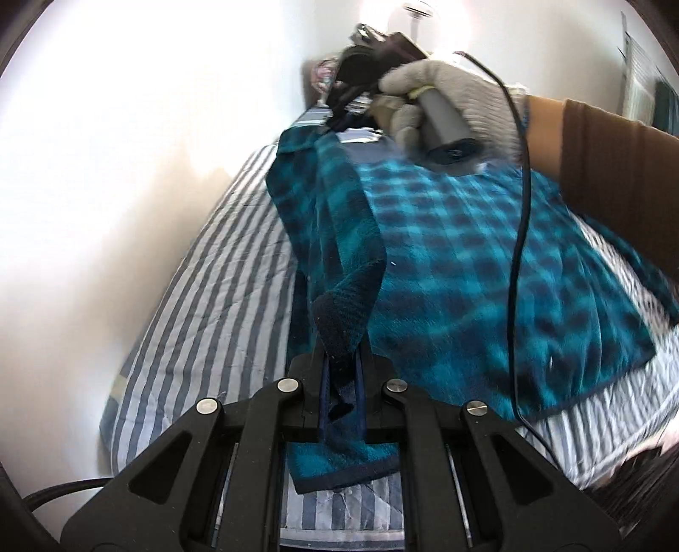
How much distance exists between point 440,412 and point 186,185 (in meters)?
0.43

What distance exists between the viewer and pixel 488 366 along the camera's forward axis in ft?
0.63

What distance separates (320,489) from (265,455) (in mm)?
132

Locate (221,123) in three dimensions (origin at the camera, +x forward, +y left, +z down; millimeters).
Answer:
(420, 232, -288)

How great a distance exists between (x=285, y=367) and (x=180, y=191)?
0.31m

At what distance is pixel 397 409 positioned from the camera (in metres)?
0.07

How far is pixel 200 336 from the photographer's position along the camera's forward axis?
237 mm

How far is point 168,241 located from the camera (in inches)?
12.49

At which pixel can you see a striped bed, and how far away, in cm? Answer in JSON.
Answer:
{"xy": [203, 297], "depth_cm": 27.2}

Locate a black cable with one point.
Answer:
(520, 234)

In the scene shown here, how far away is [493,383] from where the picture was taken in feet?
0.60

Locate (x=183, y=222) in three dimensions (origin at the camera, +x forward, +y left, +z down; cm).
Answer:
(34.9, 24.3, -7.4)

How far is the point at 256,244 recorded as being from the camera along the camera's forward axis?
333mm

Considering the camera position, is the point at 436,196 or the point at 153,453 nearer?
the point at 153,453

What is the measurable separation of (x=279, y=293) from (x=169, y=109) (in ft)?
1.04

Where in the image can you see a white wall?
(127,148)

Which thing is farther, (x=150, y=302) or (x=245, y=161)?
(x=245, y=161)

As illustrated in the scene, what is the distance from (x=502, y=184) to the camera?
463 mm

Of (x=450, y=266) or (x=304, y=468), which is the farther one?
(x=450, y=266)

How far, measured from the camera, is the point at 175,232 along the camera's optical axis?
0.33 meters

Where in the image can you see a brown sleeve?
(615, 169)
